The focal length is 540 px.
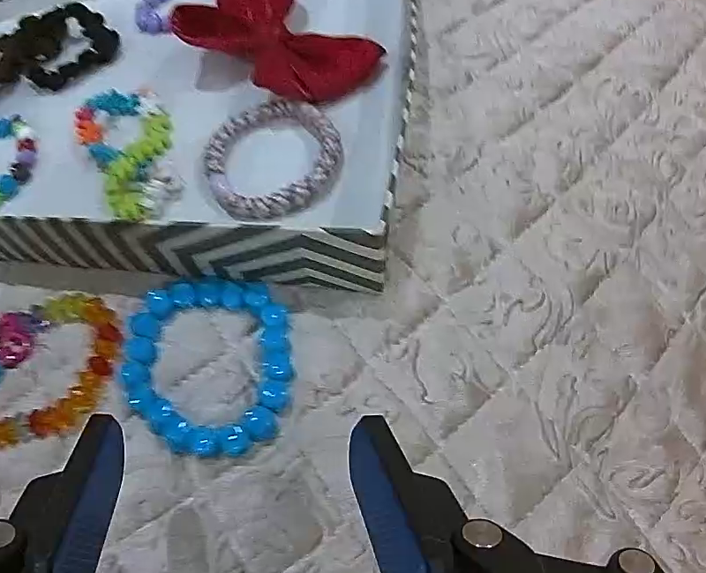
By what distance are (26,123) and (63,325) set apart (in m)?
0.133

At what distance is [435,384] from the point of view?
167 mm

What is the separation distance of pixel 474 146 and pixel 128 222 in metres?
0.139

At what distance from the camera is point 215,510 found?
14.6 cm

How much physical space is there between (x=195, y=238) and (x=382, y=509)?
0.339 ft

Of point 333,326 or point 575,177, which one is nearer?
point 333,326

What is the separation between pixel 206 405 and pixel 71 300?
7.0cm

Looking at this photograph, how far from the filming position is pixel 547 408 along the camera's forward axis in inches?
6.28

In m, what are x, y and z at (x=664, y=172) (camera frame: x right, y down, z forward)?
(0.138, -0.048, 0.205)

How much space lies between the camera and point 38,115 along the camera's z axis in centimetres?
24.9

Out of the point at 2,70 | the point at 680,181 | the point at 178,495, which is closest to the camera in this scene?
the point at 178,495

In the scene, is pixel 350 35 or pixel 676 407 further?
pixel 350 35

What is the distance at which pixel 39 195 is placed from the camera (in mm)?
218

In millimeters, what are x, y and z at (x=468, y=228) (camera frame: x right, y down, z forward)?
(43, -21, 196)

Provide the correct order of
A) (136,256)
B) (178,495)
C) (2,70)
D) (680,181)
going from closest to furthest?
(178,495)
(136,256)
(680,181)
(2,70)

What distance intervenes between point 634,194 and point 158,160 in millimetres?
201

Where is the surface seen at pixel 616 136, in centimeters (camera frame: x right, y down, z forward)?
(12.0, -6.5, 21.6)

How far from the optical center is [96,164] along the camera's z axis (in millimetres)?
223

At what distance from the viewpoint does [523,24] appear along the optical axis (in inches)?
10.19

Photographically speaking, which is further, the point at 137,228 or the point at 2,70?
the point at 2,70

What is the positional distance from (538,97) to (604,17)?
98 mm

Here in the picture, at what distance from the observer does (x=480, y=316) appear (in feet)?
0.584

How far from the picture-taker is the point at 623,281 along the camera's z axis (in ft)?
0.592
